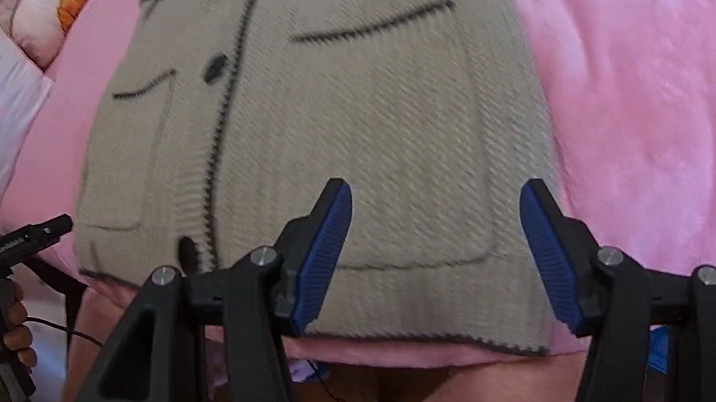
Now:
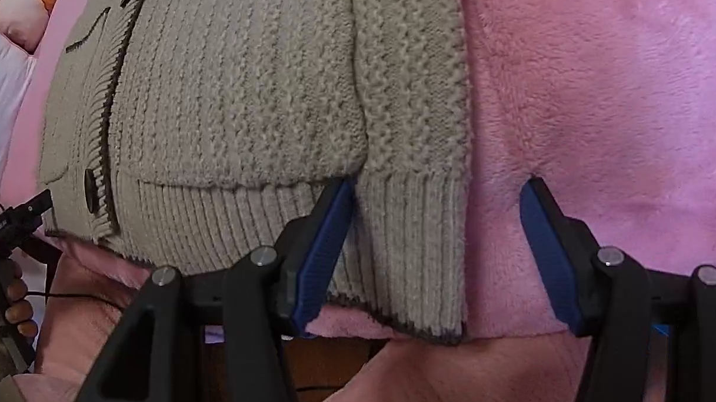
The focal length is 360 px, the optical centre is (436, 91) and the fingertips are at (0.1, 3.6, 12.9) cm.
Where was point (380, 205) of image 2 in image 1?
[505, 277]
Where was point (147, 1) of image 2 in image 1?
[245, 87]
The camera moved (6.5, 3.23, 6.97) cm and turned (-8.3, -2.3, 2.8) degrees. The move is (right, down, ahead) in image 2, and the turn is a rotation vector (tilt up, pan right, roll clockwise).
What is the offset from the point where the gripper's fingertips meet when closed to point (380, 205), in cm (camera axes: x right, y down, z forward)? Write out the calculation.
Same point in image 1: (505, 277)
Lens distortion: too large to triangulate
Estimated depth ≈ 10.7 cm
Right of the camera = (x − centre x) × depth / focal length = (380 − 436) × 10.7 / 360 = -1.7 cm
Down from the camera = (y − centre y) × depth / focal length = (205 − 91) × 10.7 / 360 = 3.4 cm
Offset = (right, down, depth) − fingertips = (-1.7, 3.4, 10.7) − (0.1, 3.6, 12.9) = (-1.8, -0.2, -2.2) cm
If I closed now, would that point be between the fingertips? yes
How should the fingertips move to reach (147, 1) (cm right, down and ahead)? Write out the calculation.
Same point in image 1: (245, 87)
Lens distortion: too large to triangulate
Estimated depth ≈ 18.8 cm
Right of the camera ≈ -20.5 cm
Down from the camera ≈ -6.4 cm
Offset = (right, down, depth) − fingertips = (-20.5, -6.4, 18.8) − (0.1, 3.6, 12.9) = (-20.6, -10.0, 5.9) cm
If I closed now, would that point be between the fingertips? no
